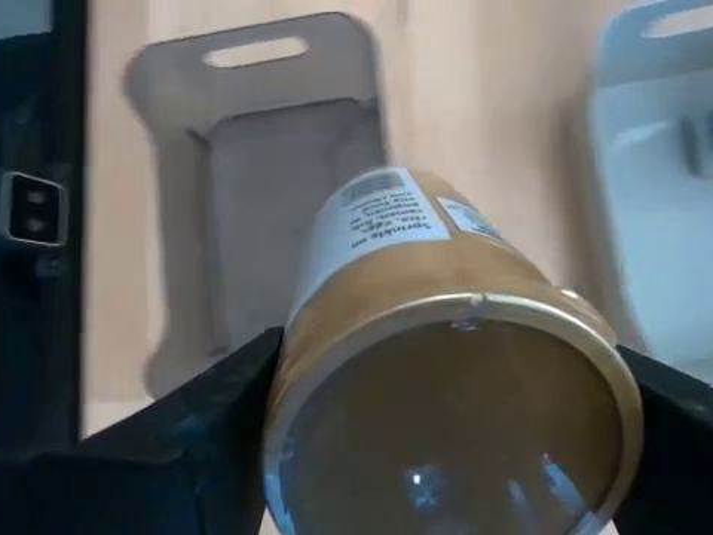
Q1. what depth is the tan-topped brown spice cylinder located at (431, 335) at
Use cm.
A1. 6.4 cm

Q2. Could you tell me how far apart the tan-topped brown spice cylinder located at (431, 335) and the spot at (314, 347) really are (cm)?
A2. 1.6 cm

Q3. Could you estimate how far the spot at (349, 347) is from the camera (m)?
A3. 0.064 m

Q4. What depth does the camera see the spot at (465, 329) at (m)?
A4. 0.064 m

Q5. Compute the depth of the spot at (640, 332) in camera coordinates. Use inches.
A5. 10.1 in

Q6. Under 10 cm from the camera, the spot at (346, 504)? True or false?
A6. True

